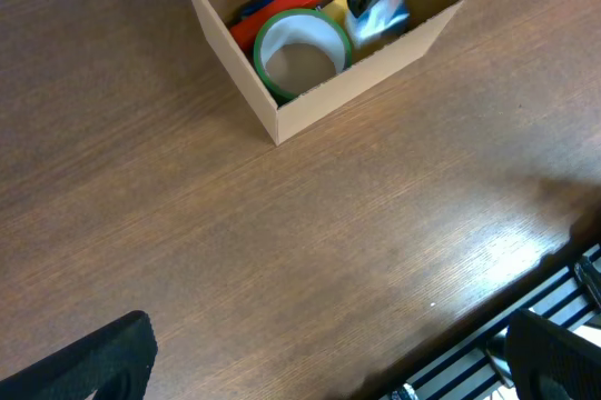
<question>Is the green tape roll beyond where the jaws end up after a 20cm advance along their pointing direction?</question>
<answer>yes</answer>
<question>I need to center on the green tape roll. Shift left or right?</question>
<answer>I'm going with left.</answer>
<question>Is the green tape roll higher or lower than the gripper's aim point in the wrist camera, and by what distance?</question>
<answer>7.0cm up relative to the gripper axis.</answer>
